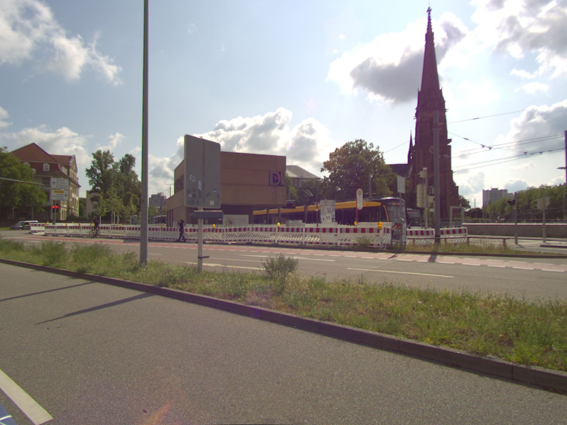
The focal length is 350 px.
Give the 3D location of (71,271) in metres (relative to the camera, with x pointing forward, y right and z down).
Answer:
(9.00, -5.65, 1.53)

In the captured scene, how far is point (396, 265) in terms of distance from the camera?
11975 mm

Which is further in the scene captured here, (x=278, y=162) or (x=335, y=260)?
(x=278, y=162)

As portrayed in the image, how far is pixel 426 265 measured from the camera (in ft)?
39.2

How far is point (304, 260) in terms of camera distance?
13397mm

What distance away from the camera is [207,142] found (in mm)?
8369

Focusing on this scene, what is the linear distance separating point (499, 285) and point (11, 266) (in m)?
14.2

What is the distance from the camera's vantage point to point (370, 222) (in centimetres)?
2889

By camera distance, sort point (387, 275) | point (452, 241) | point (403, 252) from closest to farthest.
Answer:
point (387, 275), point (403, 252), point (452, 241)

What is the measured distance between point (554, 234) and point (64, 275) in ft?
139

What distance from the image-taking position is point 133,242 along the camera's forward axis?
85.9 feet

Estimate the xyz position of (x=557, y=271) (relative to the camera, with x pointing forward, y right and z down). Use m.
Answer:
(10.65, 7.71, 1.63)

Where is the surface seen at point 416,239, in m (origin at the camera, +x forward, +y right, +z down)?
(18.57, 6.74, 1.34)

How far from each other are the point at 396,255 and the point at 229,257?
693 cm

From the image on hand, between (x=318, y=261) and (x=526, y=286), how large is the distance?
612 centimetres

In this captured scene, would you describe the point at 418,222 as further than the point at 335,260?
Yes

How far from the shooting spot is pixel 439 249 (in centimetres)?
1680

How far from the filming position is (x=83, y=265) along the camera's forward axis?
8921 mm

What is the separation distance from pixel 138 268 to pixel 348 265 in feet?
22.0

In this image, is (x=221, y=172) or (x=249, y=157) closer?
(x=221, y=172)

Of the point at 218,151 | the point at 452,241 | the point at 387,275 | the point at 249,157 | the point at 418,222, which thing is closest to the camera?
the point at 218,151

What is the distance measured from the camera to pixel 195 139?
8.06m

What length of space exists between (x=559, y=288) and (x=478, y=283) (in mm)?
1521
